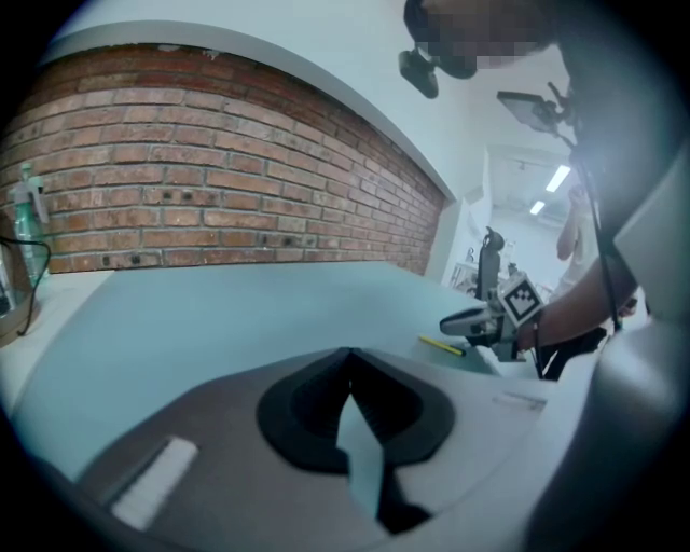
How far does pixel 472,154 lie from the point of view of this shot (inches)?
approximately 43.1 in
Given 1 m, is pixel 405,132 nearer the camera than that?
yes
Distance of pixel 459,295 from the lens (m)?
approximately 0.636 m
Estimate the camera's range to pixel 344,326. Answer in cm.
approximately 31.2 cm
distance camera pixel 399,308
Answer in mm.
approximately 423 mm
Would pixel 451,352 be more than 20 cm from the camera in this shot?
yes
